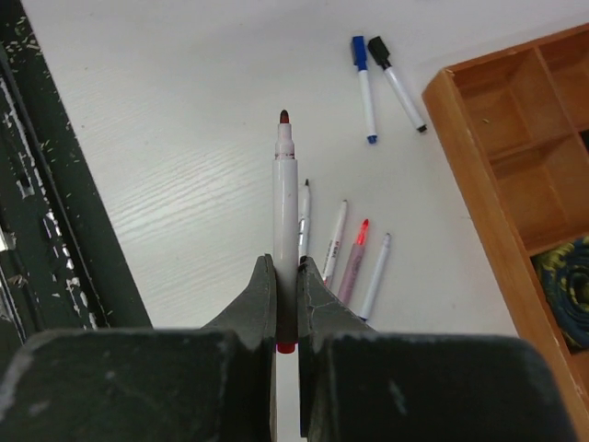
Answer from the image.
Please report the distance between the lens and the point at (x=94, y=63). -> Roughly 35.1 cm
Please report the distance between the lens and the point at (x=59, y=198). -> Roughly 33.6 cm
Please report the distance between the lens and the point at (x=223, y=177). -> Roughly 33.7 cm
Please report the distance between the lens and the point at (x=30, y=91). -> Roughly 34.9 cm
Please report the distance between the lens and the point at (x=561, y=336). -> Roughly 27.6 cm
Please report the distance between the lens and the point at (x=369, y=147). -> Roughly 34.4 cm
